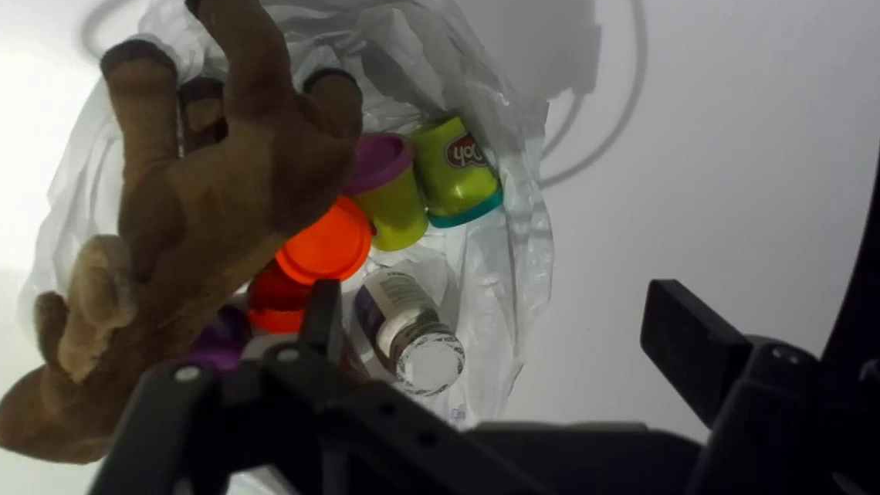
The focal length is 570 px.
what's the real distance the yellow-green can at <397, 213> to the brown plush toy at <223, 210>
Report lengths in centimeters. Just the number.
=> 12.6
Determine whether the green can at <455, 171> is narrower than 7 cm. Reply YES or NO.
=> YES
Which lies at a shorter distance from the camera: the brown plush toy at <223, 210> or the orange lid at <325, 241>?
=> brown plush toy
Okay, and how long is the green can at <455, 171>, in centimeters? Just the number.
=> 5.8
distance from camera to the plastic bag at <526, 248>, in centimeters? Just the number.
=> 32.1
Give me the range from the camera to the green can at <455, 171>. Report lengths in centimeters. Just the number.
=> 31.3
